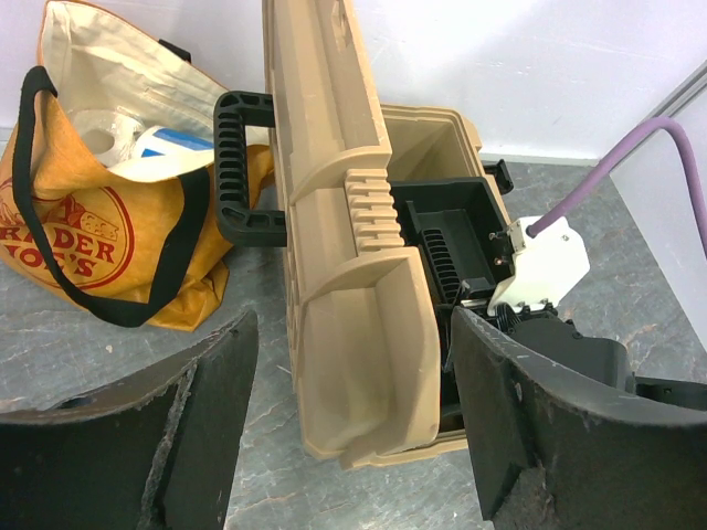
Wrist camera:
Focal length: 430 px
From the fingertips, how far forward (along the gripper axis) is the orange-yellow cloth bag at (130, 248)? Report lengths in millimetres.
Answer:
231
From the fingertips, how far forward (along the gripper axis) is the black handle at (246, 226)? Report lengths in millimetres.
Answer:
131
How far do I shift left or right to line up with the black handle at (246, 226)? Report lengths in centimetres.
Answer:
left by 7.5
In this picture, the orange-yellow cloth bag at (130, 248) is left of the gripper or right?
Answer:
left
